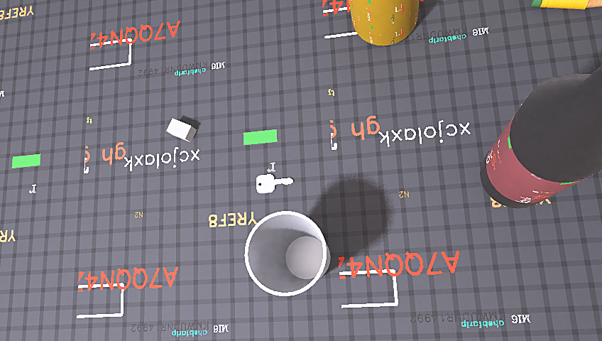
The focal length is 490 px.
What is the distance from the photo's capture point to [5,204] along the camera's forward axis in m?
0.651

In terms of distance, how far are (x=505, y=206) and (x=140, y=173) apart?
0.436 meters

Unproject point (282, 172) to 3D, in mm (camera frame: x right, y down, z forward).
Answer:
(-23, 3, 588)

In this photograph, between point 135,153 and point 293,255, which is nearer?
point 293,255

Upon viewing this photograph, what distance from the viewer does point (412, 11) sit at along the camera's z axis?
0.543 m

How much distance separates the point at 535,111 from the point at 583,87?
0.048m

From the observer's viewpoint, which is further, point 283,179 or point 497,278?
point 283,179

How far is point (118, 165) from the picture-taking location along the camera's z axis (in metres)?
0.631

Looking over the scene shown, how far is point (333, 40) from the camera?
611 millimetres

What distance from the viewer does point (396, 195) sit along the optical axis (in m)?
0.556

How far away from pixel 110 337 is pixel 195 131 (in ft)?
0.877

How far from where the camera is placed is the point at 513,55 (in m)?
0.564

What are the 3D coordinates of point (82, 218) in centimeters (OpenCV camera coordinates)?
(-27.8, 6.1, 62.5)

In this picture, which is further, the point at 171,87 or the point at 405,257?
the point at 171,87

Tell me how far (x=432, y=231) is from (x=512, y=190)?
0.107 meters

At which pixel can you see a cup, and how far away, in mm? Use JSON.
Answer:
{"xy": [286, 253], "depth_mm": 562}

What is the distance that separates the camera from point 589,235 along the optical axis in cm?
51.0

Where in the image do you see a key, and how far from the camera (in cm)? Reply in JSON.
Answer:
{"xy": [270, 183], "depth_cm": 58.4}

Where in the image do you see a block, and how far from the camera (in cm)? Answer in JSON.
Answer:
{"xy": [181, 130], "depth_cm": 60.5}

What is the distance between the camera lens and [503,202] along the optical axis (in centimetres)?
51.8
